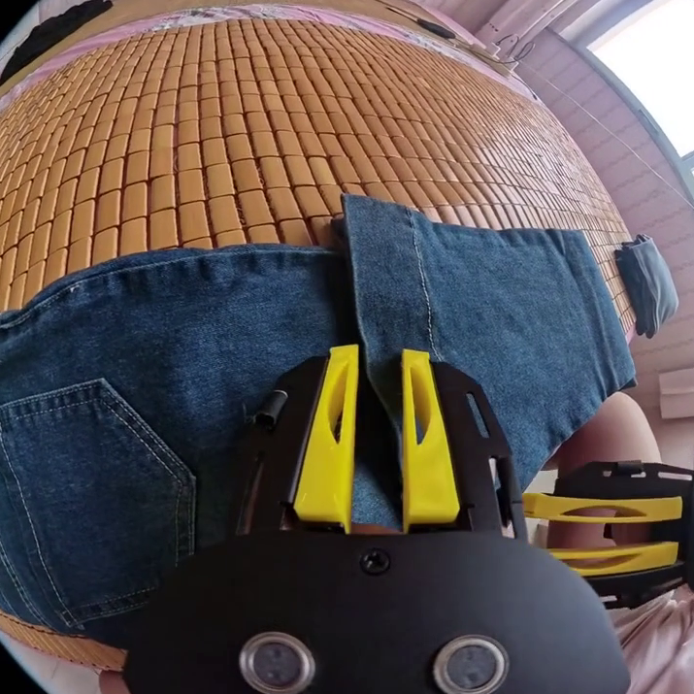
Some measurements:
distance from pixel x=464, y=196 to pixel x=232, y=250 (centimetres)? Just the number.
29.5

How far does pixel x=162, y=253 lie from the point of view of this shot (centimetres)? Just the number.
14.8

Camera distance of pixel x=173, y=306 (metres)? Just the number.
0.148

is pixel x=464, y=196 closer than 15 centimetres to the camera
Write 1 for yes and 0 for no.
0

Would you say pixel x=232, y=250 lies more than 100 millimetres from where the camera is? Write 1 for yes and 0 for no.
1

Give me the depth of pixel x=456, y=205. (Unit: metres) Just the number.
0.293

